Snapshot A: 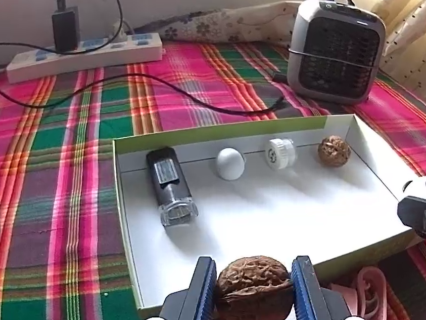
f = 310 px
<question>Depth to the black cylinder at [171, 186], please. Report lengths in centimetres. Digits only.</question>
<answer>21.5</answer>
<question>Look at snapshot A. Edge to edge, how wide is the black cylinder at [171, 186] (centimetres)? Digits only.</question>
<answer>2.4</answer>
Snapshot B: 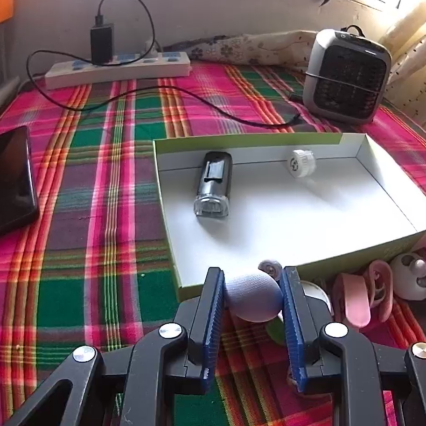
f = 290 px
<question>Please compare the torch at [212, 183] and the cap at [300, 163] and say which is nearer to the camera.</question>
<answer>torch</answer>
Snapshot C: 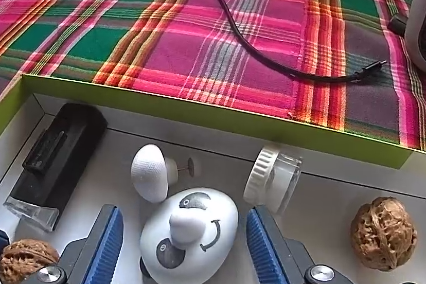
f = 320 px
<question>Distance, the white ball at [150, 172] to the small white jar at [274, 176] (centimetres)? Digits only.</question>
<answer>5.0</answer>
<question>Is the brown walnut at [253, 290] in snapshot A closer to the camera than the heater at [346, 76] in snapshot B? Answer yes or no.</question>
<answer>yes</answer>
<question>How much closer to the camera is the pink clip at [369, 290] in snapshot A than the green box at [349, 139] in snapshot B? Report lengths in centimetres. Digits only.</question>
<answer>12.2</answer>
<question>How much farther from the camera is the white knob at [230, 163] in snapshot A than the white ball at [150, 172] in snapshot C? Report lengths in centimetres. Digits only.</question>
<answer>11.8</answer>
